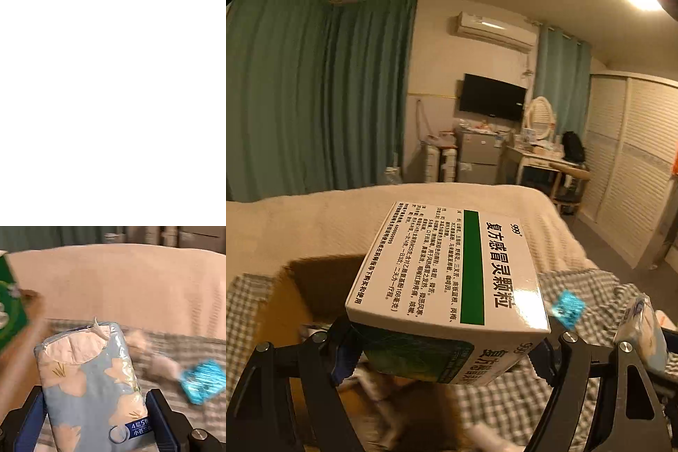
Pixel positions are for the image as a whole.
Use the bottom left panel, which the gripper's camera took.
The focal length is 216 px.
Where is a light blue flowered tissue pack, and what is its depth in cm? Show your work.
Location: (91, 391)
Opposite edges: (46, 405), (137, 380)
Apparent size = √((137 − 46)² + (405 − 380)²) = 94 px
True size ≈ 4.5 cm
Distance = focal length × true size ÷ apparent size = 216 × 4.5 ÷ 94 = 10.3 cm
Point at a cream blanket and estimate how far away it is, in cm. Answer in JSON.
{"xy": [132, 283], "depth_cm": 57.4}
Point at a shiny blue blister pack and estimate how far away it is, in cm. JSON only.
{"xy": [206, 381], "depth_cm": 37.7}
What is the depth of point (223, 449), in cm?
6.1
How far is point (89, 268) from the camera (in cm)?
61.7
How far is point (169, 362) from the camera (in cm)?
39.4
